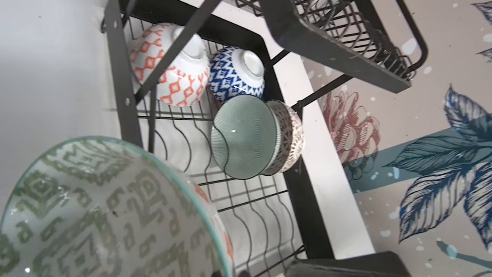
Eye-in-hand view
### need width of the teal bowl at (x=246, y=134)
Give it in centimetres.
11.4

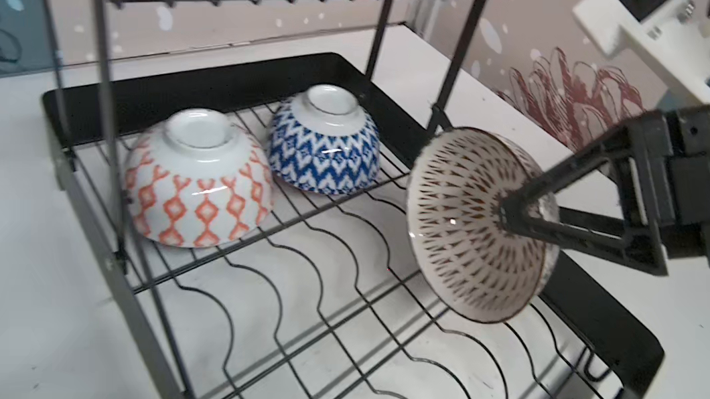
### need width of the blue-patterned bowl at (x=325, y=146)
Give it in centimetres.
9.5

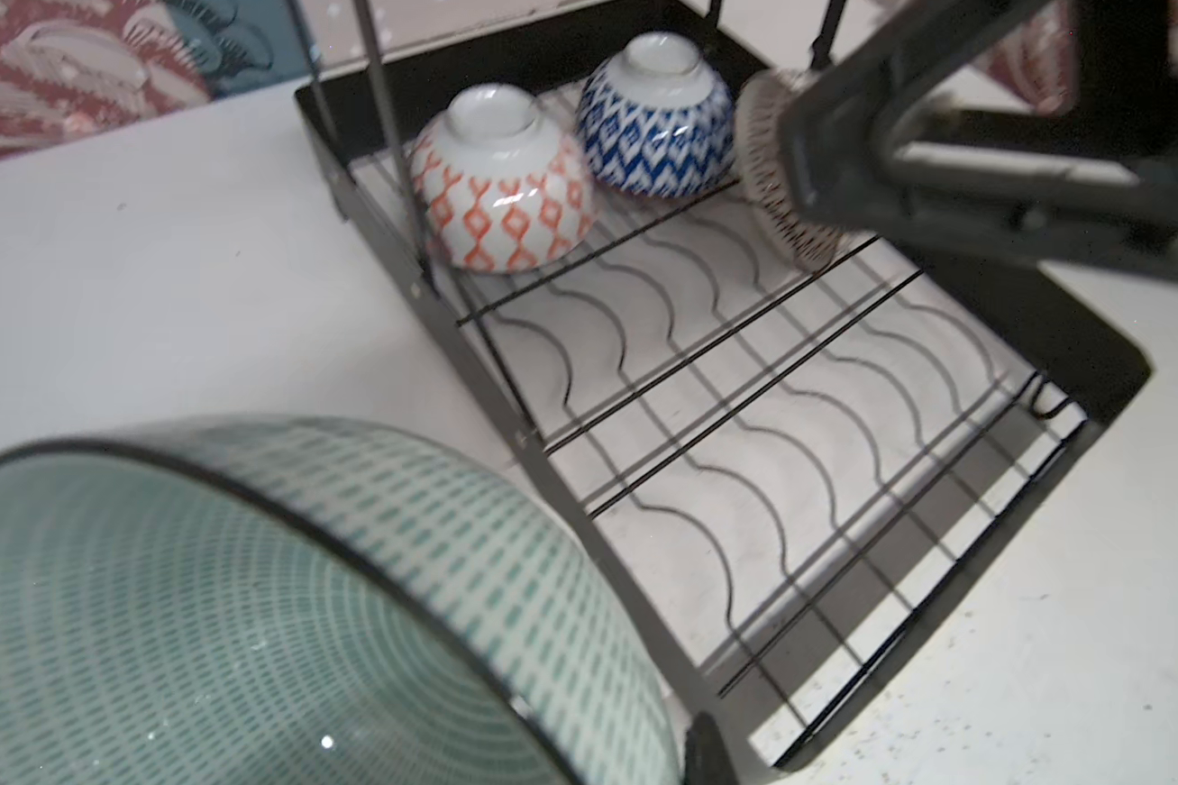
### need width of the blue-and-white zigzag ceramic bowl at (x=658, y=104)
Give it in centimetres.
10.0

